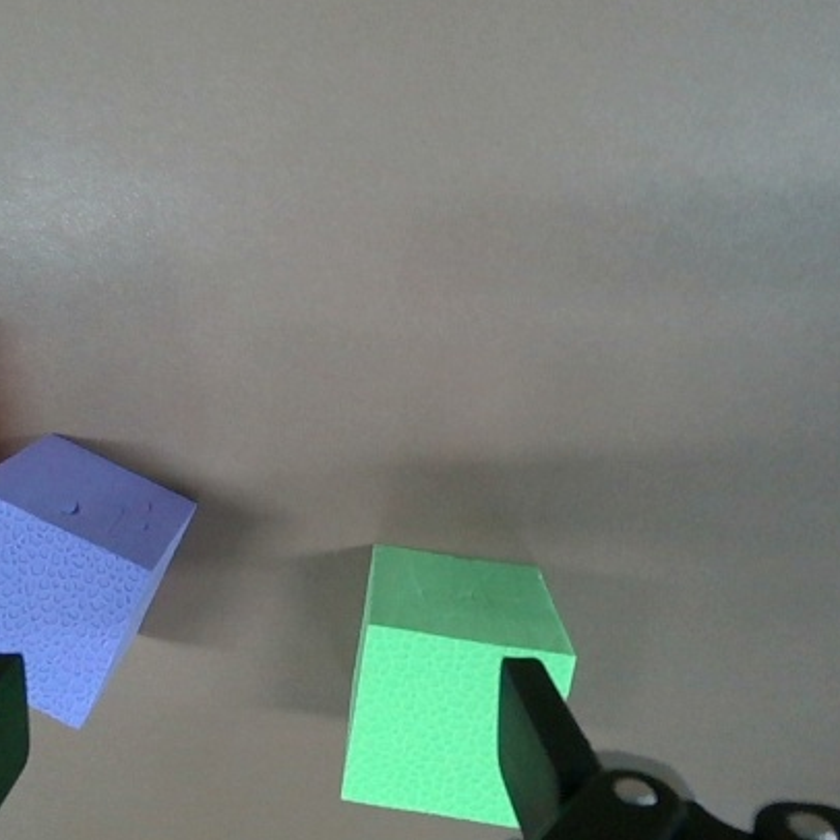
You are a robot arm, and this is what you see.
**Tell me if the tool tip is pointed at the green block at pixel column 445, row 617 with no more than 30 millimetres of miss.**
Nope.

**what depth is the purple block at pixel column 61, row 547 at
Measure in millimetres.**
237 millimetres.

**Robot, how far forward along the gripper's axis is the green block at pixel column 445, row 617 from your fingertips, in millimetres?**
78 millimetres.

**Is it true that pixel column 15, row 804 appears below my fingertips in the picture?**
Yep.

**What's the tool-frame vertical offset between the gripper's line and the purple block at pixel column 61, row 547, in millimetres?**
Up by 12 millimetres.

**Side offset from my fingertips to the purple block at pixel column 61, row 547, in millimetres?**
Left by 64 millimetres.

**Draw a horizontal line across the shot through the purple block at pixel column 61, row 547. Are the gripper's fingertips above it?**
Nope.

